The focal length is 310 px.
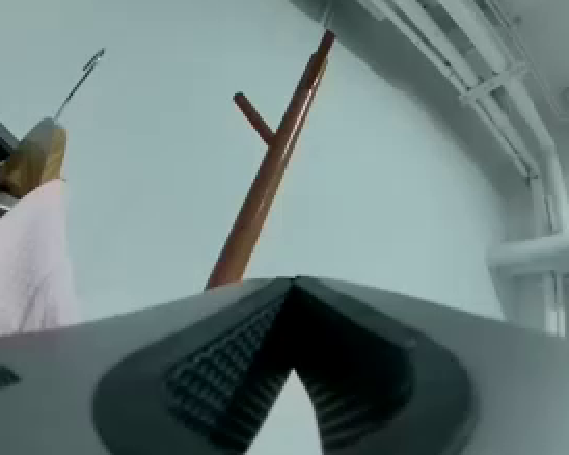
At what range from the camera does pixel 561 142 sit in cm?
147.4

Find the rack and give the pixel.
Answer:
(262,181)

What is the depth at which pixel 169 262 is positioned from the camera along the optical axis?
780 millimetres

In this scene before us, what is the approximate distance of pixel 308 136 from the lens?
107.3 centimetres

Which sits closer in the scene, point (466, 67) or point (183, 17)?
point (183, 17)

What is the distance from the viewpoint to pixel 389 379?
0.075 m

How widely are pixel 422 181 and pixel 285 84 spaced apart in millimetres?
777

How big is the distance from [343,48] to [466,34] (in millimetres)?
569

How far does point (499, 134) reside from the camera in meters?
1.424

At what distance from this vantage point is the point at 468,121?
64.93 inches

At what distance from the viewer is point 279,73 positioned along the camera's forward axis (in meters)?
1.028

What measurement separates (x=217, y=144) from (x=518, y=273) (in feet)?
5.420

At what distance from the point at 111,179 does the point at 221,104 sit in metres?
0.397

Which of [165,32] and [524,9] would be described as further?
[524,9]

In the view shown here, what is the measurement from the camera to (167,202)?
794mm

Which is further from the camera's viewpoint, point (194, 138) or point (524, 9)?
point (524, 9)

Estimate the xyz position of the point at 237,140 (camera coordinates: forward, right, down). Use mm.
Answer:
(916, -144, -258)

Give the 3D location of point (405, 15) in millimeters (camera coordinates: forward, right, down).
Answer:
(1100, 546, -900)
